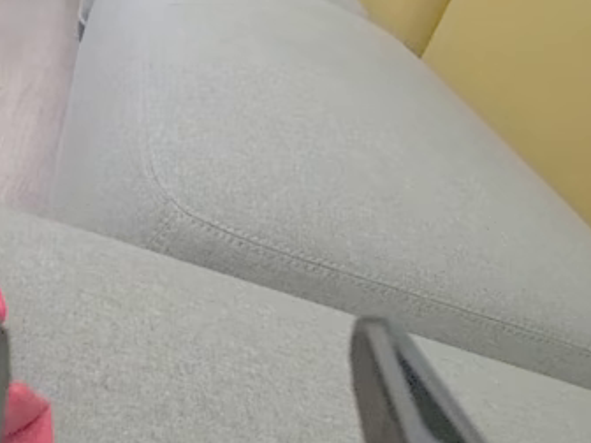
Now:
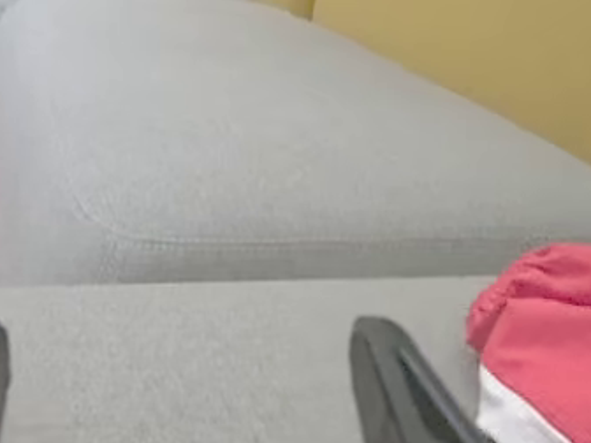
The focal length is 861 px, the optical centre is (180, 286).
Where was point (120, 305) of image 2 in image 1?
[172, 280]
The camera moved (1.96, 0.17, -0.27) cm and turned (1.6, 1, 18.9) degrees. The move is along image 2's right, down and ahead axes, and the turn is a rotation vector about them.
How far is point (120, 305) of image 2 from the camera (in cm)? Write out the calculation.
Match in image 1: (172, 280)
Lens distortion: small
With the camera's turn undone = (172, 280) rotated by (-1.6, -1, -18.9) degrees = (160, 309)
Disparity in x = 160 − 120 = 40 px
Pixels from centre = 160 − 180 = -20 px
Depth = (focal length × move right − pixels from centre × move ahead) / disparity = (861 × 1.96 − (-20) × (-0.27)) / 40 = (1687.56 − 5.4) / 40 = 1682.16 / 40 = 42.1 cm
